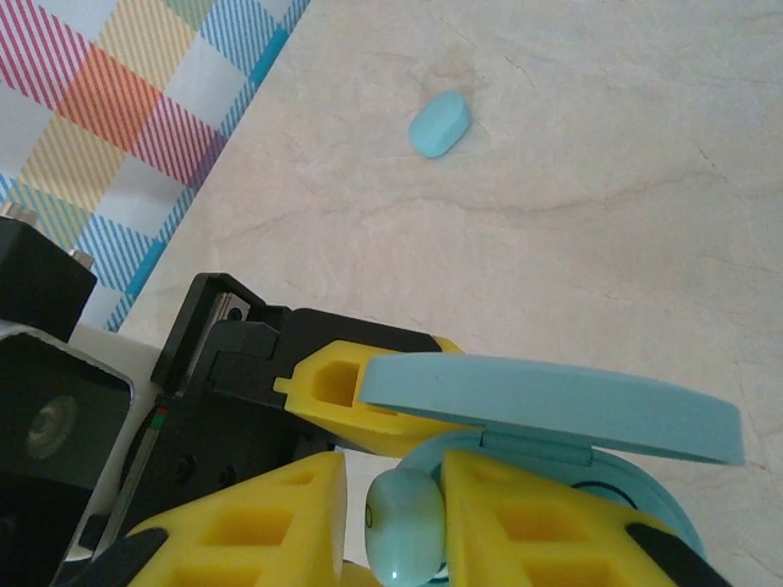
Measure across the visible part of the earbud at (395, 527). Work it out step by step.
Actual size ~ 1.5 cm
Edges: (366, 527), (444, 527)
Size in the image = 444 - 366 = 78 px
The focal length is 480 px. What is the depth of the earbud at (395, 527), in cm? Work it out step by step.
Distance = focal length * actual size / size in the image = 480 * 1.5 / 78 = 9.2 cm
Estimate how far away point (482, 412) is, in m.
0.067
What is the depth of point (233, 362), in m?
0.117
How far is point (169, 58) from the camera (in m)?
0.590
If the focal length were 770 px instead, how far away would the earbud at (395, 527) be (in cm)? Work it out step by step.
Distance = focal length * actual size / size in the image = 770 * 1.5 / 78 = 14.8 cm
